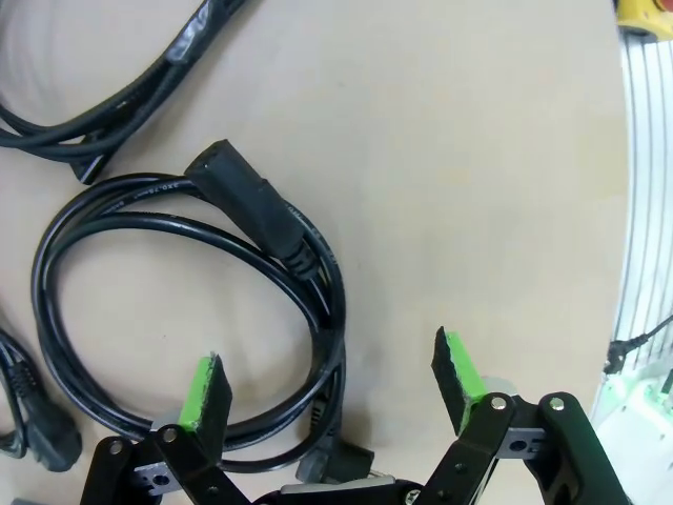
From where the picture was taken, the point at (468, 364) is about 12 cm away.
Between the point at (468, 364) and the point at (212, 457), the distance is 9 cm.
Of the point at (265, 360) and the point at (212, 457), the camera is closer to the point at (212, 457).
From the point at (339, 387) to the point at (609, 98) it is 20 cm.
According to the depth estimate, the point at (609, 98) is 15 cm from the camera.
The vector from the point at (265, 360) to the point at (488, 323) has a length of 11 cm.
